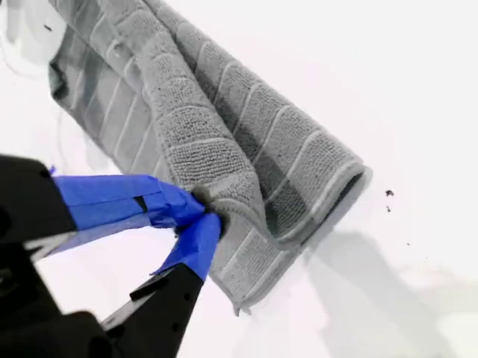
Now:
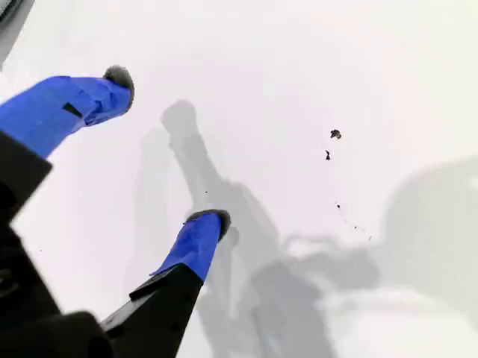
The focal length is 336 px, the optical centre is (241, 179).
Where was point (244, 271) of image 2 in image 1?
[337, 317]
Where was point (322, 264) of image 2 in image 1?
[401, 298]
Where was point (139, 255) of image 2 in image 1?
[244, 319]
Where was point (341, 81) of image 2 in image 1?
[380, 157]
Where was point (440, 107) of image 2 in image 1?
[458, 162]
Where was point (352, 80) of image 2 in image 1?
[387, 154]
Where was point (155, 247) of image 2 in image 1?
[257, 310]
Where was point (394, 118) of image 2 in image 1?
[427, 176]
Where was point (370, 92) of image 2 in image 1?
[404, 161]
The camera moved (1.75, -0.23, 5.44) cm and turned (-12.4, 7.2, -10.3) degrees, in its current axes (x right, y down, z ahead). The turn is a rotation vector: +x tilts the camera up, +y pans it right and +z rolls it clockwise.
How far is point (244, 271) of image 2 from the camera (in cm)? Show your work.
Match in image 1: (337, 317)
Lens distortion: small
Without the rotation = (337, 317) rotated by (12.4, -7.2, 10.3) degrees = (271, 246)
Disparity in x = 271 − 244 = 27 px
Pixels from centre = 271 − 241 = 30 px
Depth = (focal length × move right − pixels from centre × move ahead) ÷ disparity = (336 × 1.75 − 30 × 5.44) ÷ 27 = (588 − 163.2) ÷ 27 = 424.8 ÷ 27 = 15.7 cm
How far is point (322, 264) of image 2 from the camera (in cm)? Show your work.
Match in image 1: (401, 298)
Lens distortion: small
Without the rotation = (401, 298) rotated by (12.4, -7.2, 10.3) degrees = (330, 238)
Disparity in y = 238 − 264 = -26 px
Pixels from centre = 238 − 179 = 59 px
Depth = (focal length × move down − pixels from centre × move ahead) ÷ disparity = (336 × (-0.23) − 59 × 5.44) ÷ (-26) = (-77.28 − 320.96) ÷ (-26) = -398.24 ÷ (-26) = 15.3 cm
